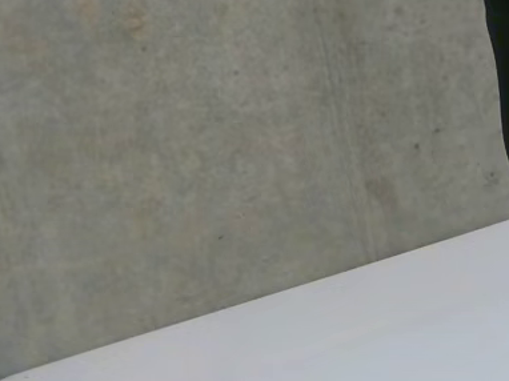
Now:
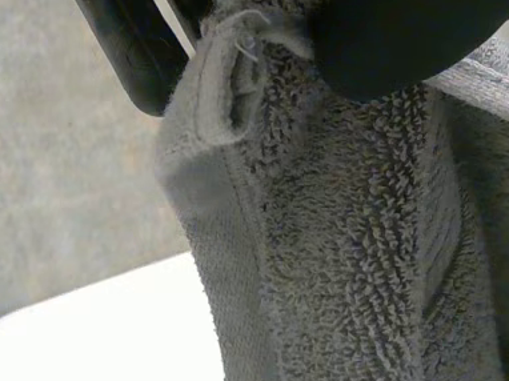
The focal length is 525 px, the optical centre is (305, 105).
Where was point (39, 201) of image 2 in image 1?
[43, 263]
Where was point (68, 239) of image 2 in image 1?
[69, 302]
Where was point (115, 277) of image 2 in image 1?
[113, 344]
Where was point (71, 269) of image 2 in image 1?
[70, 334]
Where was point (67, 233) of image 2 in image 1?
[68, 297]
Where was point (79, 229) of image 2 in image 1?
[80, 293]
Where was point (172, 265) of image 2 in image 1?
[171, 334]
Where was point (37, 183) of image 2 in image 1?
[43, 244]
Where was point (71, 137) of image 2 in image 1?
[78, 200]
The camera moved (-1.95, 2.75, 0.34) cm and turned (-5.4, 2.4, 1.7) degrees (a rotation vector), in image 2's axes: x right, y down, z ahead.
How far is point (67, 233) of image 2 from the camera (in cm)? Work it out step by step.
In image 1: (68, 297)
Lens distortion: small
With the camera's turn undone = (68, 297) rotated by (5.4, -2.4, -1.7) degrees = (54, 253)
Parallax in y = 253 − 233 = 20 px
Pixels from centre = 253 − 105 = 148 px
Depth = (focal length × move down − pixels from centre × move ahead) / parallax = (525 × 2.75 − 148 × 0.34) / 20 = (1443.75 − 50.32) / 20 = 1393.43 / 20 = 69.7 cm
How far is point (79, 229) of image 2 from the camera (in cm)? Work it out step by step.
In image 1: (80, 293)
Lens distortion: small
With the camera's turn undone = (80, 293) rotated by (5.4, -2.4, -1.7) degrees = (66, 249)
Parallax in y = 249 − 229 = 20 px
Pixels from centre = 249 − 105 = 144 px
Depth = (focal length × move down − pixels from centre × move ahead) / parallax = (525 × 2.75 − 144 × 0.34) / 20 = (1443.75 − 48.96) / 20 = 1394.79 / 20 = 69.7 cm
